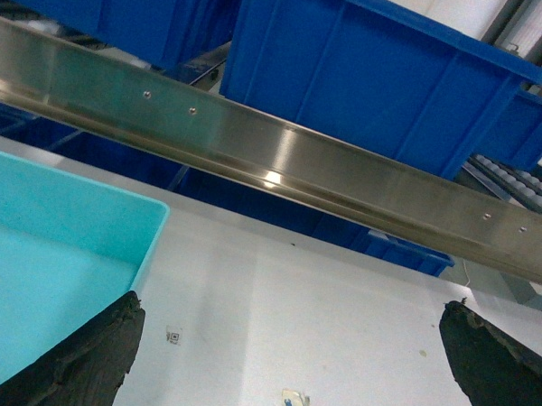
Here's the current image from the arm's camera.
The turquoise bin at pixel 59,242 is the target. Which way does the small paper scrap at pixel 295,401 have to move in the image to reach it, right or left?
(A) left
(B) right
Answer:
A
To get the small paper scrap at pixel 295,401 to the turquoise bin at pixel 59,242, which way does it have to go in the frame: down or up?
(A) up
(B) down
Answer:
A
Is the gripper's fingertip position short of the turquoise bin at pixel 59,242 after moving 5 inches forward?
(A) Yes
(B) No
Answer:
A
